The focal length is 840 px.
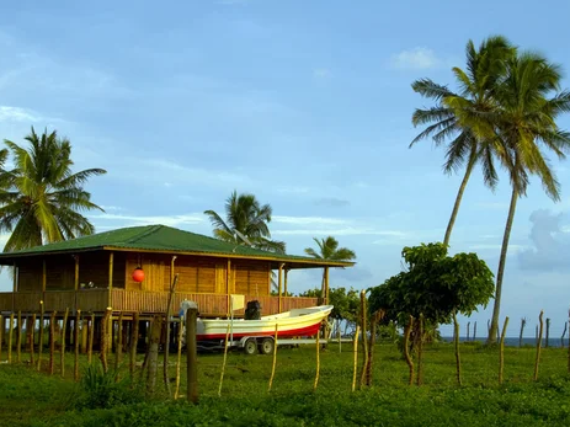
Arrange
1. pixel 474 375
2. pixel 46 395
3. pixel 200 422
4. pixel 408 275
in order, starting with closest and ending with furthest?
pixel 200 422 < pixel 46 395 < pixel 474 375 < pixel 408 275

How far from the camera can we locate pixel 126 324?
102ft

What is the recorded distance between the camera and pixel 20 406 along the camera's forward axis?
15042mm

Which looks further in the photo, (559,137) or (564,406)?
(559,137)

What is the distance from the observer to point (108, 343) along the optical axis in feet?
76.2

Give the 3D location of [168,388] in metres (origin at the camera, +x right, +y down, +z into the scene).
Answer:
(-2.05, 3.07, 14.73)

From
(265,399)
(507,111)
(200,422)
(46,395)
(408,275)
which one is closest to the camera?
(200,422)

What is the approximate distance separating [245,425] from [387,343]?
29008mm

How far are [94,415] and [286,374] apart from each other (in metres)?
8.78

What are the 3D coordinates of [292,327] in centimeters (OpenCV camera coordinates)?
(27, 411, 3012)

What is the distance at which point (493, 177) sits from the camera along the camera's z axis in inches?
1402

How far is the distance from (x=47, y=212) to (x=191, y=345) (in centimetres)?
2734

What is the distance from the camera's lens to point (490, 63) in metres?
35.2

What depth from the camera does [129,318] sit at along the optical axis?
2824cm

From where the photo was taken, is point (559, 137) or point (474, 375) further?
point (559, 137)

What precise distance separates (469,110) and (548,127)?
3.40 meters

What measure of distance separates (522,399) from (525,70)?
76.2 ft

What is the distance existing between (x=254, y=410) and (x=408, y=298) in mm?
16574

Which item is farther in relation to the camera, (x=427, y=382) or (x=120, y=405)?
(x=427, y=382)

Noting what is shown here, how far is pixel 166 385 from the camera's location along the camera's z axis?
49.0ft

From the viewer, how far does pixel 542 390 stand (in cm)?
1461

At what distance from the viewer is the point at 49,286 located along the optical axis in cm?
3262

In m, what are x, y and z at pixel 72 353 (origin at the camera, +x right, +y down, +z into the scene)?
(-7.18, 4.73, 28.29)
